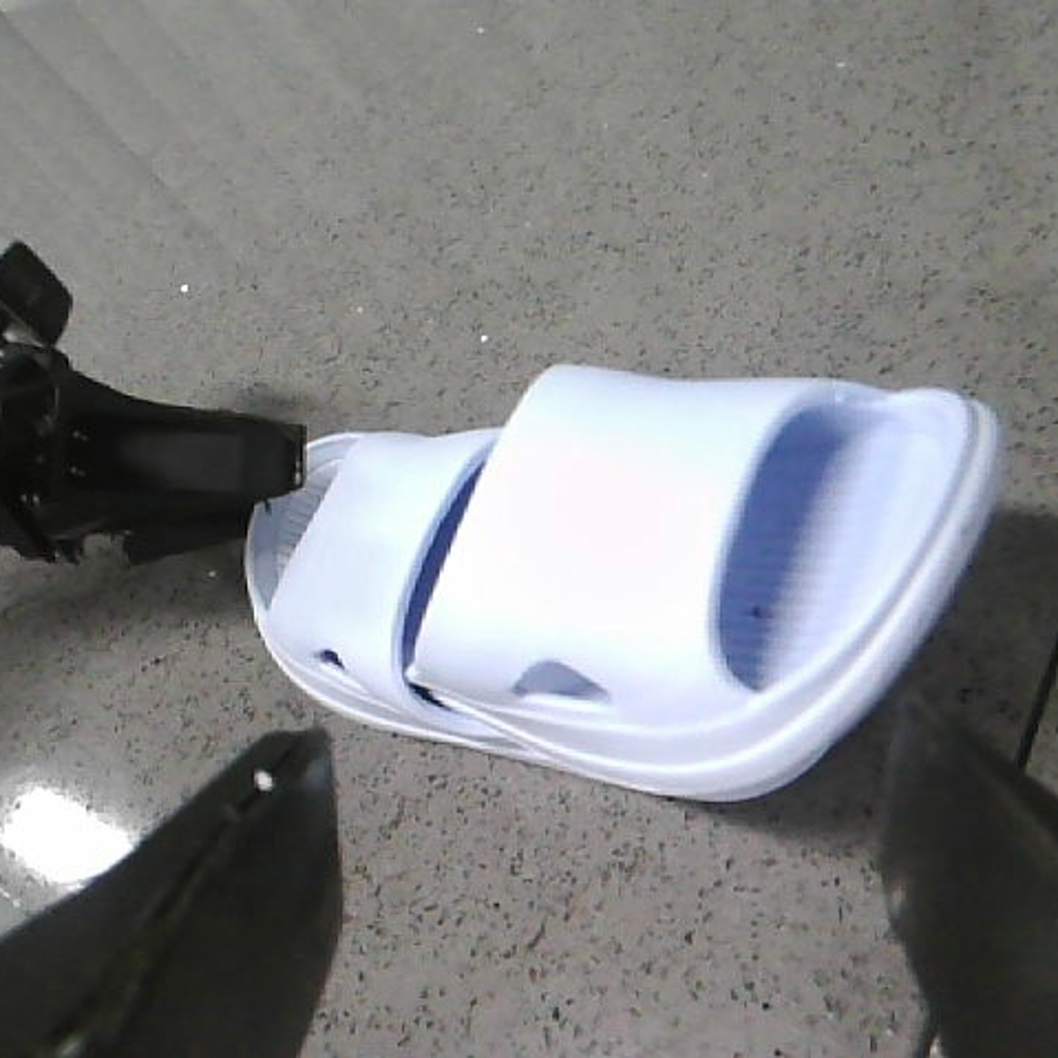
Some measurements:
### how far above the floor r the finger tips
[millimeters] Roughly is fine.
171 mm

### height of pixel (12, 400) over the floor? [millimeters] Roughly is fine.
127 mm

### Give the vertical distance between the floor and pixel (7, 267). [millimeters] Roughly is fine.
135 mm

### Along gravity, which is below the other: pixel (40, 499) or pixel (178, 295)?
pixel (178, 295)

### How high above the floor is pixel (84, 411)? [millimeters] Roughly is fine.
104 mm

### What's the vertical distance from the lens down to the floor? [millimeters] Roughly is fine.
272 mm

